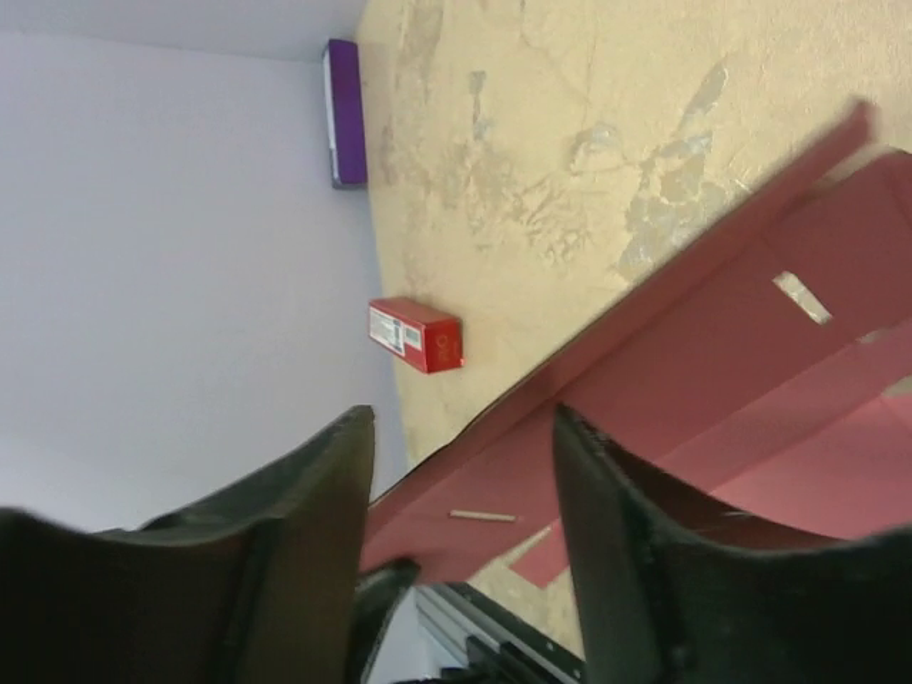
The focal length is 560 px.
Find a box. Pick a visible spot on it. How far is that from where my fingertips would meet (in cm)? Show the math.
Where the fingertips would meet: at (462, 418), depth ≈ 14.9 cm
Box: at (419, 334), depth ≈ 53.0 cm
Forward = object depth - fingertip depth = 53.0 - 14.9 = 38.1 cm
Right of the fingertips ≈ -4.4 cm
Down from the fingertips ≈ -3.3 cm
Straight-line distance = sqrt(forward^2 + right^2 + down^2) = sqrt(38.1^2 + (-4.4)^2 + (-3.3)^2) = 38.5 cm
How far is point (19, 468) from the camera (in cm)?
63.1
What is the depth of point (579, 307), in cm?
36.2
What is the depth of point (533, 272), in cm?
40.8
